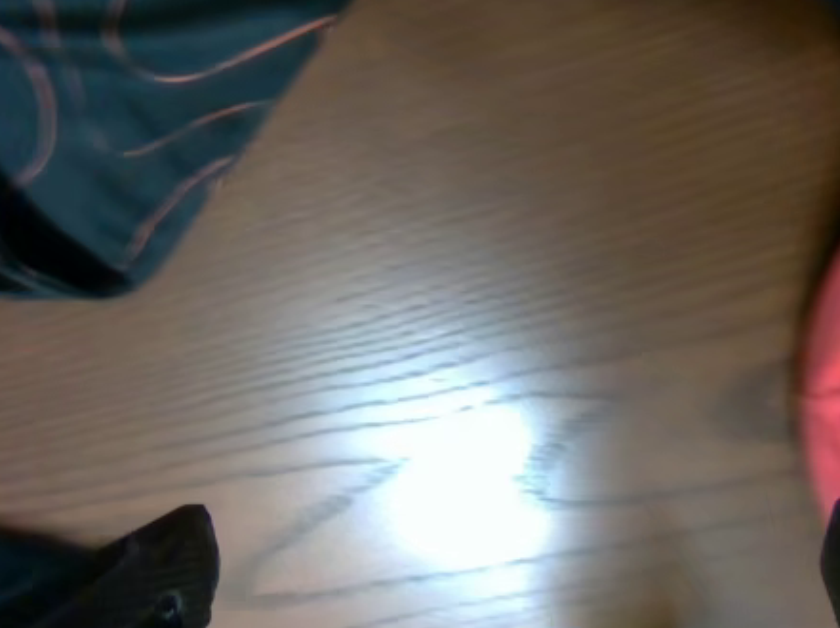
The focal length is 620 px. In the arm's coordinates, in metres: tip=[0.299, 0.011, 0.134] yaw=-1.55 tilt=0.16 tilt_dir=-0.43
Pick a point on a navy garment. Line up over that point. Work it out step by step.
Navy garment: pixel (98, 90)
Spot straight below the gripper: (489, 308)
Gap right in the picture ≈ -0.130 m
Gap up in the picture ≈ 0.078 m
Picture right, in the arm's axes = (cos(yaw), sin(yaw)) = (cos(-1.55), sin(-1.55)) = (0.021, -1.000)
Picture up, in the arm's axes = (-sin(yaw), cos(yaw)) = (1.000, 0.021)
Move = gap right * picture right + gap up * picture up = -0.130 * (0.021, -1.000) + 0.078 * (1.000, 0.021) = (0.075, 0.132) m
New position = tip + move = (0.299, 0.011) + (0.075, 0.132) = (0.374, 0.143) m
Distance to move = sqrt(0.075^2 + 0.132^2) = 0.152 m
Lined up before moving (within 0.02 m)? 0.152 >= 0.02, so no
